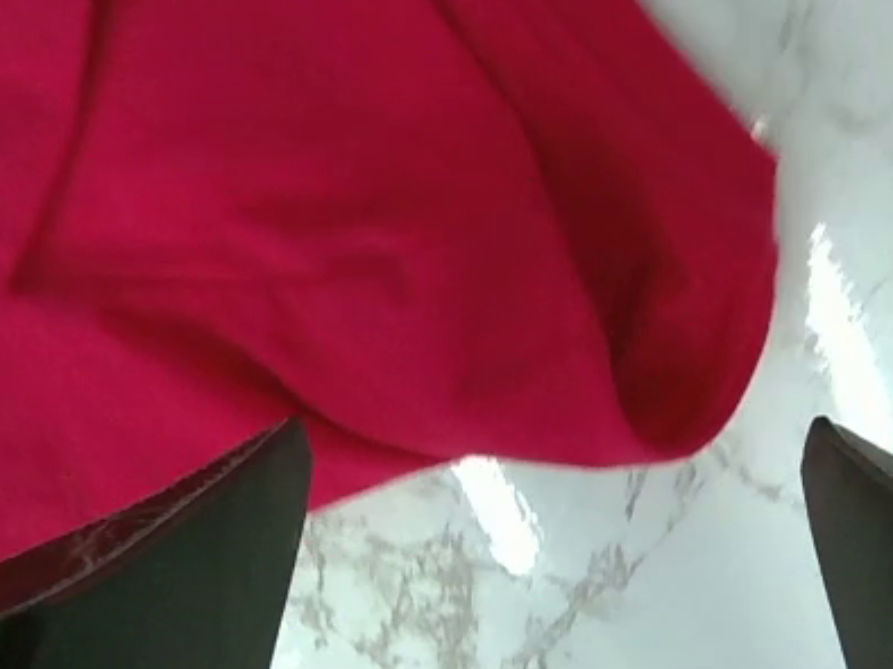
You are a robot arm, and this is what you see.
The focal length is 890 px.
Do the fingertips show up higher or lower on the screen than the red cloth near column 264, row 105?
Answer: lower
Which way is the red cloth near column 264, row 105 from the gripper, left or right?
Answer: left
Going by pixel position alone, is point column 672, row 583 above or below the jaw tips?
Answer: below
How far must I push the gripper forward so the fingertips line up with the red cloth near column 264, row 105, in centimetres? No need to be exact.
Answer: about 10 centimetres
